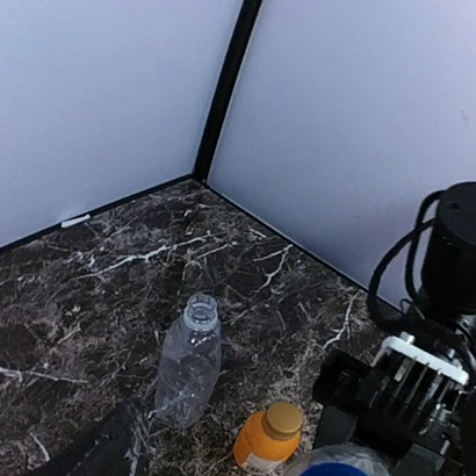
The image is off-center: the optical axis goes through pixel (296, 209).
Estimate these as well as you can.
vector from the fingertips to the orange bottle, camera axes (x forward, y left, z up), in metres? (0.274, 0.032, -0.181)
